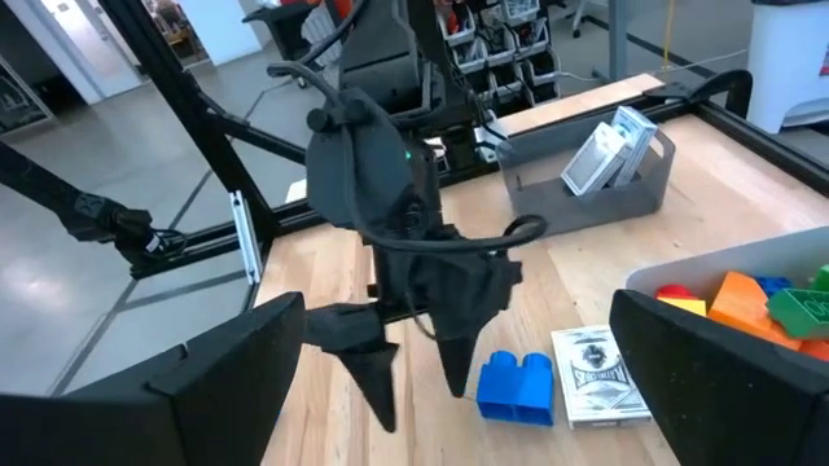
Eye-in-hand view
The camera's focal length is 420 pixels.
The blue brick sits 12 inches from the gripper's fingertips.
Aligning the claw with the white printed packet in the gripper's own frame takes 6 inches right and 7 inches down.
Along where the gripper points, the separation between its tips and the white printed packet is 8 inches.
